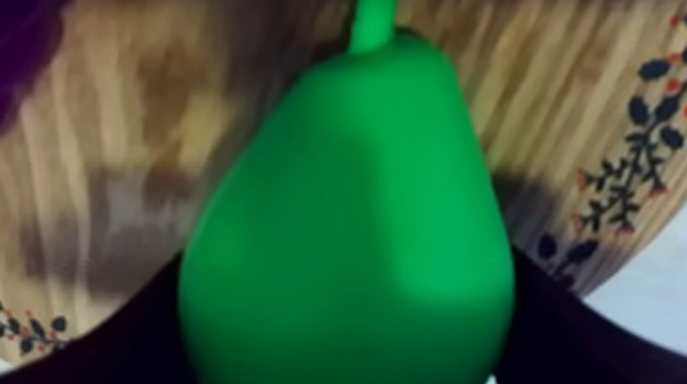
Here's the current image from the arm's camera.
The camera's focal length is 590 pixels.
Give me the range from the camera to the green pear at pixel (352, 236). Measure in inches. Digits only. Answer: 3.7
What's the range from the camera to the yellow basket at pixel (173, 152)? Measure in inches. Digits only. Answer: no yellow basket in this image
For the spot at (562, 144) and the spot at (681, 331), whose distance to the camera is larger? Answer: spot at (681, 331)
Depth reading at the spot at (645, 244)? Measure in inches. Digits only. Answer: 5.9
